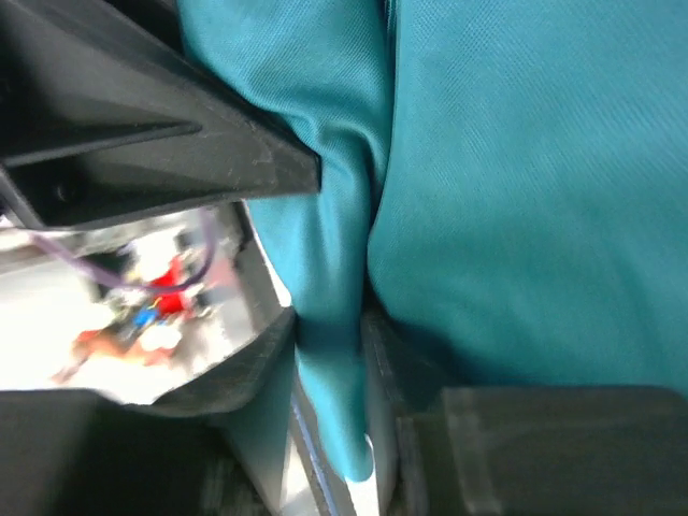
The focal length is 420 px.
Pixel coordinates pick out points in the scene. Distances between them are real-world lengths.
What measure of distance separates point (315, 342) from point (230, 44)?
90mm

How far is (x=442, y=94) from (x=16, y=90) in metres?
0.106

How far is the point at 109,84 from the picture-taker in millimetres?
104

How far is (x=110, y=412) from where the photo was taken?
3.8 cm

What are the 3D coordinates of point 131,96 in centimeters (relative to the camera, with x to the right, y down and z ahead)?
(-5.4, -4.1, 10.5)

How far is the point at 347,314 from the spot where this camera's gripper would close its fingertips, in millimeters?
17

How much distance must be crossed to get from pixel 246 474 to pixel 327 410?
0.081m

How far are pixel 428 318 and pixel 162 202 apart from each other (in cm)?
8.5

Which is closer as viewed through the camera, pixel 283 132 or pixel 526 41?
pixel 526 41

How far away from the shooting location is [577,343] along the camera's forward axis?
8.2cm

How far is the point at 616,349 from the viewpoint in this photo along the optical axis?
0.247 feet

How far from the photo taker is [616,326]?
0.242 feet

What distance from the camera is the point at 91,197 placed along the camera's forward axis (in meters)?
0.128

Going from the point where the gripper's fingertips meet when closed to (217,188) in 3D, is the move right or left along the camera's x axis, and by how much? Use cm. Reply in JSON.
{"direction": "left", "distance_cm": 3.2}

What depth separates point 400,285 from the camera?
125 millimetres

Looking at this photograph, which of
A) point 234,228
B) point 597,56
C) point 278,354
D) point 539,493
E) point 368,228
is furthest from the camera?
point 234,228

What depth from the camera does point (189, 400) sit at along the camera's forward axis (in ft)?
0.232

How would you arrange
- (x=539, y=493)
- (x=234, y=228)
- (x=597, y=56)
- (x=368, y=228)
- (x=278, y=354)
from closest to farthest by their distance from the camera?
(x=539, y=493) < (x=597, y=56) < (x=278, y=354) < (x=368, y=228) < (x=234, y=228)

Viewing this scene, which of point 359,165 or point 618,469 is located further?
point 359,165

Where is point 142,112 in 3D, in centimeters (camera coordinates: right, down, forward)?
(-5.3, -3.8, 10.9)

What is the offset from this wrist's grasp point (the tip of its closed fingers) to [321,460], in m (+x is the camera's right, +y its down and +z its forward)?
(-0.013, 0.137, 0.179)

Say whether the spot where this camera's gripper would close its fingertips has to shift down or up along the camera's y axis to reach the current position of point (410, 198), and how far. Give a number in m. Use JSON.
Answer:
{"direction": "up", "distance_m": 0.036}

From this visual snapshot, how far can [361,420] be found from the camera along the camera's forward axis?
151 millimetres

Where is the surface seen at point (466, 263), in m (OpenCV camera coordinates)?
(0.029, 0.001, 0.103)

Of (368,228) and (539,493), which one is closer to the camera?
(539,493)

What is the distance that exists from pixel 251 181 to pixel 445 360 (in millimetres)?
76
